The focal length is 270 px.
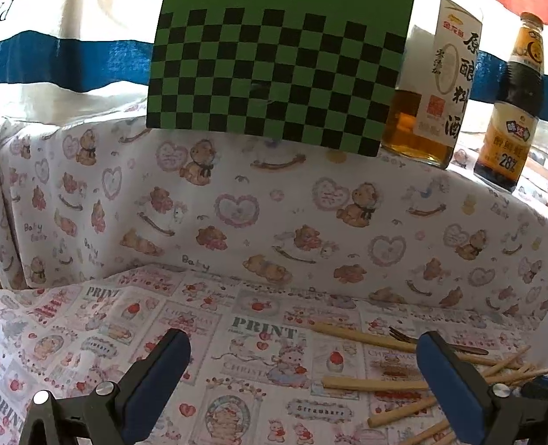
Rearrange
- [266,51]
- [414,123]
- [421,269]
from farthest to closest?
[421,269]
[414,123]
[266,51]

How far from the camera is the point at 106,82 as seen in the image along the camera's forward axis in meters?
0.221

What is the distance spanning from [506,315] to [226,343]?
356mm

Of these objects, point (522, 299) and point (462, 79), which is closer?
point (462, 79)

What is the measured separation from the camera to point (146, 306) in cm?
21.0

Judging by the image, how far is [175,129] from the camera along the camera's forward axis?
0.597 ft

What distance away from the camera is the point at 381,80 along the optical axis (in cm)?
15.0

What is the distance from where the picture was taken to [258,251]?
9.36 inches

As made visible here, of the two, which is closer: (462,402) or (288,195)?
(462,402)

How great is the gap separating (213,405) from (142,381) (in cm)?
9.6

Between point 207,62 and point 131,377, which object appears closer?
point 131,377

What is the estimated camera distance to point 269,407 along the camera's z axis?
5.65 inches

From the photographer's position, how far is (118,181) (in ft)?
0.725

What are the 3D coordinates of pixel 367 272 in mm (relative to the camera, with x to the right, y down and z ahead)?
(86, 45, 236)

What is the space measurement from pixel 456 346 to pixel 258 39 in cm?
31.3

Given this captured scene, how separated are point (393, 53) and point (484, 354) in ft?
0.943

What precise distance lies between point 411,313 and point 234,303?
18.1 centimetres

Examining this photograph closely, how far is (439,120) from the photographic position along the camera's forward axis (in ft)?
0.613

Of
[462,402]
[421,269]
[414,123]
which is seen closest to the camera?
[462,402]

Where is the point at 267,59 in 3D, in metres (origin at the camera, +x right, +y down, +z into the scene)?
(-0.007, -0.107, 0.153)

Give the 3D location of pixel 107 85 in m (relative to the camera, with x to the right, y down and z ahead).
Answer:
(-0.184, -0.154, 0.224)

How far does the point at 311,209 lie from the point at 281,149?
5.3 centimetres

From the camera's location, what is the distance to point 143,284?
235mm
